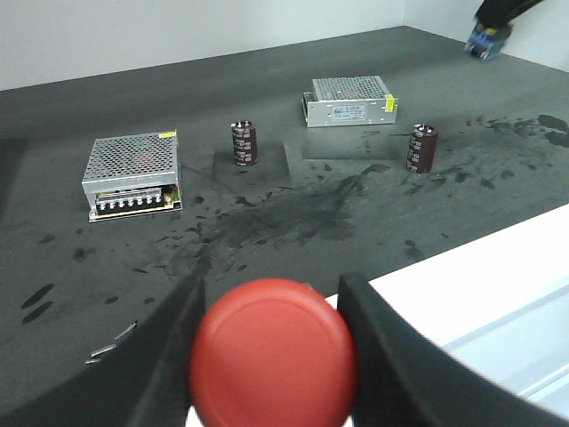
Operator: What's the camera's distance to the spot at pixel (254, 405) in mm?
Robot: 90
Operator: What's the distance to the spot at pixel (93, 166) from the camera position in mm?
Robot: 487
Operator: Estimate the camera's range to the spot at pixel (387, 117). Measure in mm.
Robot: 641
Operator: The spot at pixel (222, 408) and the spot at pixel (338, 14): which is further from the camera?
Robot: spot at pixel (338, 14)
